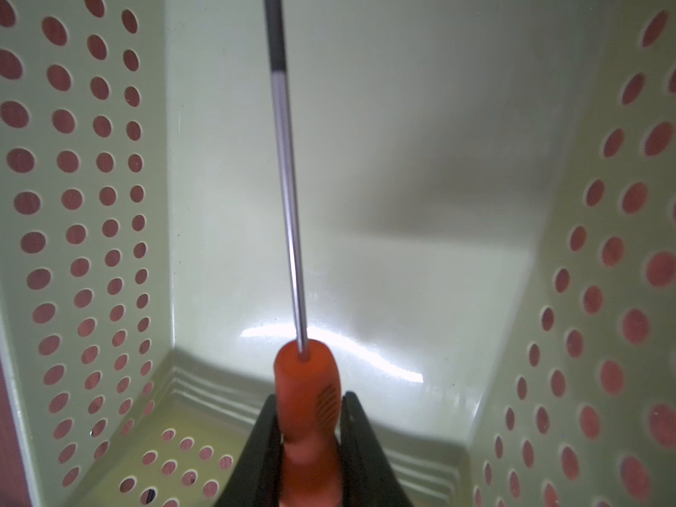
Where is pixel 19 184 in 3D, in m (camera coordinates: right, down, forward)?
(-0.120, -0.024, 0.097)

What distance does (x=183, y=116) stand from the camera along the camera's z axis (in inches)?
5.76

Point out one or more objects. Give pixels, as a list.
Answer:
- screwdriver (307, 408)

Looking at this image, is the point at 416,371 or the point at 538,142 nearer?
the point at 538,142

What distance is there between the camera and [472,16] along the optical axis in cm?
11.3

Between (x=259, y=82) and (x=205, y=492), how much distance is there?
0.212 metres

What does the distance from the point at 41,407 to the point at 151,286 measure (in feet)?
0.225

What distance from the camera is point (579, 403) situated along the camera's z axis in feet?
0.312

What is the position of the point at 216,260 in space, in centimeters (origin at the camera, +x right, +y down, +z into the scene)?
(-7.3, 0.3, 16.4)

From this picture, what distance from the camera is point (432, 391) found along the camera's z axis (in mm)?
156

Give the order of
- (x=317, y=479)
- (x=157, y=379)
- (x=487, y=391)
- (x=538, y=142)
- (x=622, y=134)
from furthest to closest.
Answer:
1. (x=157, y=379)
2. (x=487, y=391)
3. (x=538, y=142)
4. (x=622, y=134)
5. (x=317, y=479)

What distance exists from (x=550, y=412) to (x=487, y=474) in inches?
2.16

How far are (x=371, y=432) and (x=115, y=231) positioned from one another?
0.147 metres

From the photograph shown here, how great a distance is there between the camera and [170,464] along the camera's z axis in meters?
0.170

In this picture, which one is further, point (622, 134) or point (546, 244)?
point (546, 244)

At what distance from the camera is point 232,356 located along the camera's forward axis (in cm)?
18.0

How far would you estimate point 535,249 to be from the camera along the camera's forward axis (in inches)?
5.10

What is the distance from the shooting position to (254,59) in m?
0.132
